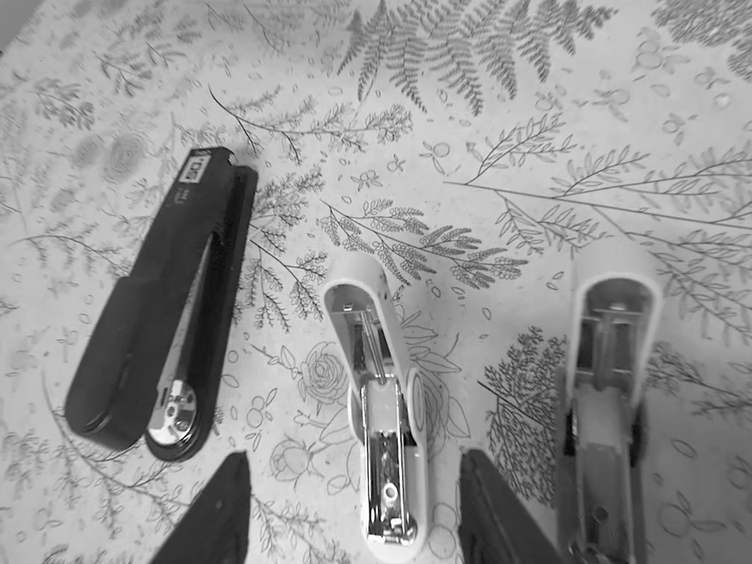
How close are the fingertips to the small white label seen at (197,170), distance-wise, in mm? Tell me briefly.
About 187 millimeters from the small white label seen at (197,170).
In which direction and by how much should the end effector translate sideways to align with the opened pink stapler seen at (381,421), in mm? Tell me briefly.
Close to 12 millimeters to the right.
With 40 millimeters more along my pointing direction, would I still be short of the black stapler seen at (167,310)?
Yes.
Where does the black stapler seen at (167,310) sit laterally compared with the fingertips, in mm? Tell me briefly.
85 millimeters to the left, approximately.
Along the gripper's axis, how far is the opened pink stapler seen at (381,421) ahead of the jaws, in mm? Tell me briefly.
About 65 millimeters, forward only.
